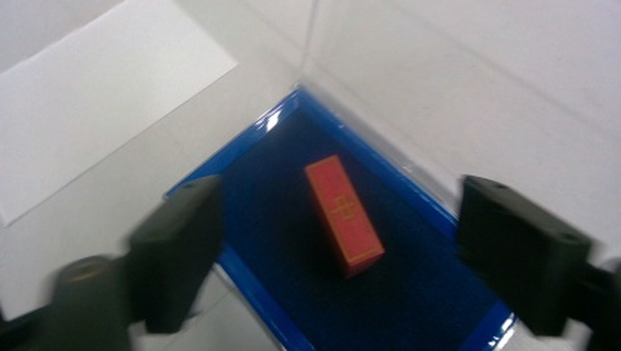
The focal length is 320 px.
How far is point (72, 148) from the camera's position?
17.7cm

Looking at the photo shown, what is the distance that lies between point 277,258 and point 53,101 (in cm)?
17.4

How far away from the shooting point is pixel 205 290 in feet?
0.466

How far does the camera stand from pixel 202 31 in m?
0.205

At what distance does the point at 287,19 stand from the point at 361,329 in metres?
0.182

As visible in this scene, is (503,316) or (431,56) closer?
(503,316)

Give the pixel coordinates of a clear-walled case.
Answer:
(251, 146)

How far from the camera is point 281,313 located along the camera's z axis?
0.396 ft

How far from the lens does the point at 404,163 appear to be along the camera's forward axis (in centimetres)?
15.8

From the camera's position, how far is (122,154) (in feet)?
0.568

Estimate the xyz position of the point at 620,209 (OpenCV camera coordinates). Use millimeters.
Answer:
(139, 16, 142)

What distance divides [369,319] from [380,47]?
148 mm

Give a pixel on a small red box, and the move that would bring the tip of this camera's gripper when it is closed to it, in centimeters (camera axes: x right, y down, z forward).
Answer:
(344, 215), offset (0.1, 0.5, -2.2)

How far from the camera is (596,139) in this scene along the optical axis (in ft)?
0.508

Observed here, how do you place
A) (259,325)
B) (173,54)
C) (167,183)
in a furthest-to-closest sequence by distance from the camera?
(173,54), (167,183), (259,325)

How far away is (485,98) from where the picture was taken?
168 millimetres

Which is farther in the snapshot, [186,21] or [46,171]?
[186,21]

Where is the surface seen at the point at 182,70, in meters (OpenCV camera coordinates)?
(-0.077, -0.063, 0.193)

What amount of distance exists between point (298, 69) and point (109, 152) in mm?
116
